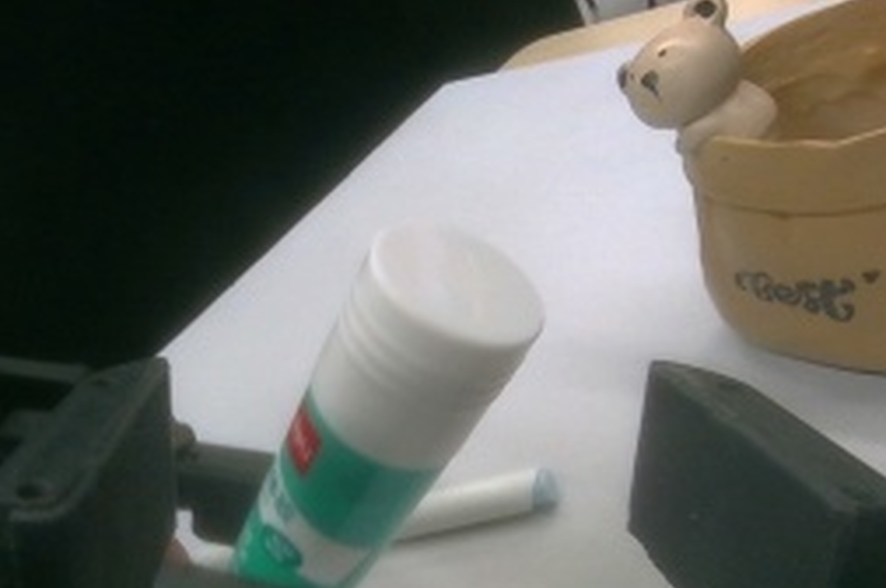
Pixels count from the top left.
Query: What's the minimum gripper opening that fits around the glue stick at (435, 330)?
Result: 1 inch
